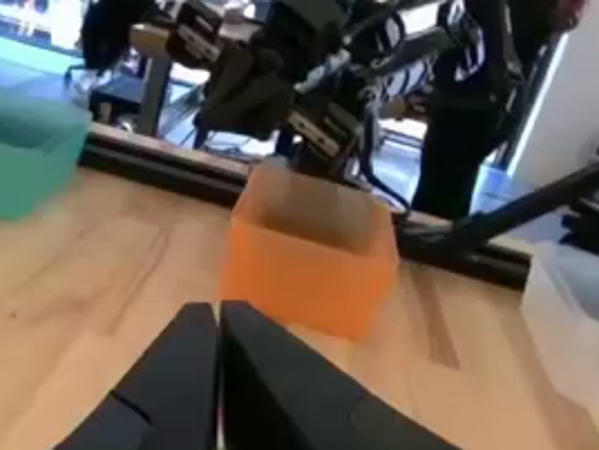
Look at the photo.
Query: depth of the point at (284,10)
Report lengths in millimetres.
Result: about 576 millimetres
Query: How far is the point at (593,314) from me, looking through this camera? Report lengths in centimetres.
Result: about 72.4 centimetres
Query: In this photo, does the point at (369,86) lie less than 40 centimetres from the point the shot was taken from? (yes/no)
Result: no
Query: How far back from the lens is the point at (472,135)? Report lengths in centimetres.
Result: about 219.9 centimetres
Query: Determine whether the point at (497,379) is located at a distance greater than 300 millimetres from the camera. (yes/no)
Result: yes
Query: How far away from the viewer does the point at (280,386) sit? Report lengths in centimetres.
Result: about 7.8 centimetres
